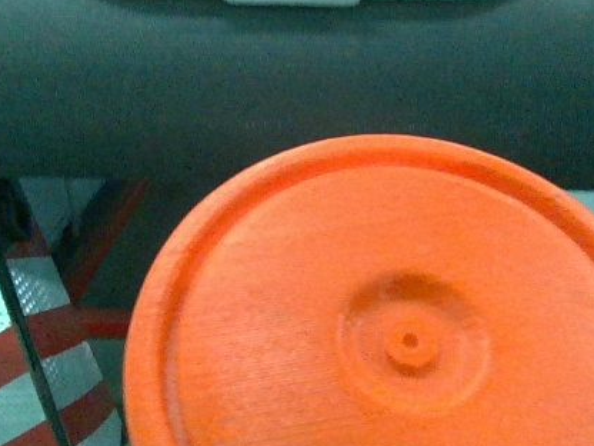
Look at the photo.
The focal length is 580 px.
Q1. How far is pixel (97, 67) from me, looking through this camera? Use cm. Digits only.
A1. 23.8

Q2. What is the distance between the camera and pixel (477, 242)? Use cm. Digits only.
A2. 6.4

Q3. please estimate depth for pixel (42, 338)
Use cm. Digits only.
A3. 65.0

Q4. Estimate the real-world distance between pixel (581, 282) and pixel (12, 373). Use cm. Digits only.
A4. 68.6

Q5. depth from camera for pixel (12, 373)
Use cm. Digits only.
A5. 63.1

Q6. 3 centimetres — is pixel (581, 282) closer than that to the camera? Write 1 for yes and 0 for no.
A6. 0

